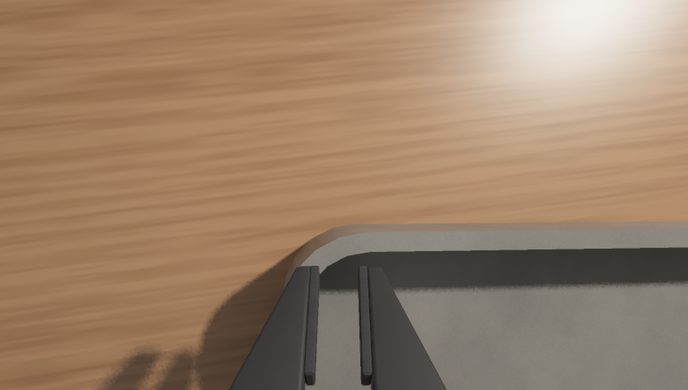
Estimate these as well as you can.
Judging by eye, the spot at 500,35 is 20.1 cm from the camera.
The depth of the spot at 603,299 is 20.3 cm.
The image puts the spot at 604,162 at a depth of 20.7 cm.
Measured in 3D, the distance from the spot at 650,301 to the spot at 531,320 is 6.2 cm.
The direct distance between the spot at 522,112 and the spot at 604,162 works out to 4.9 cm.
